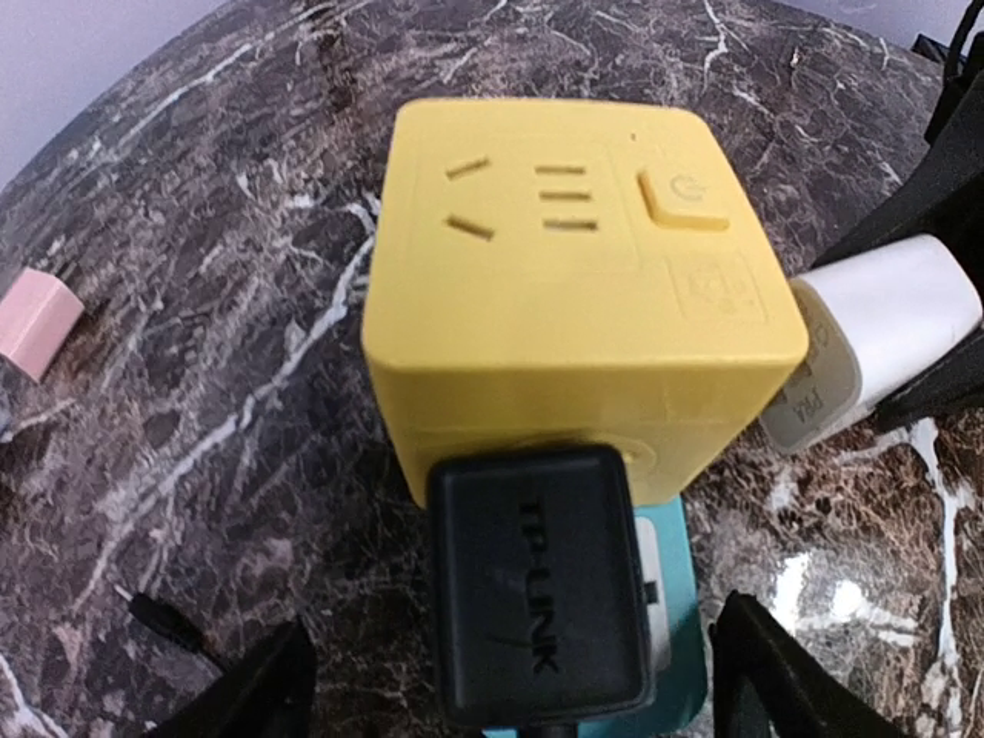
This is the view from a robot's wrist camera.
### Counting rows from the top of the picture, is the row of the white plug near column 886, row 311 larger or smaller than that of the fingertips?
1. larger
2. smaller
2. smaller

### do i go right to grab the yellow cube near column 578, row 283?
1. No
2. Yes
2. Yes

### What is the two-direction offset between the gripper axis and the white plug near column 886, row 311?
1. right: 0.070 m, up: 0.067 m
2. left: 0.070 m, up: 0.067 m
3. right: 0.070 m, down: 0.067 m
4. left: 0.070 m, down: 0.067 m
1. right: 0.070 m, up: 0.067 m

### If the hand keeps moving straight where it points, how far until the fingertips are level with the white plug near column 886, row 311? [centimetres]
1.0 cm

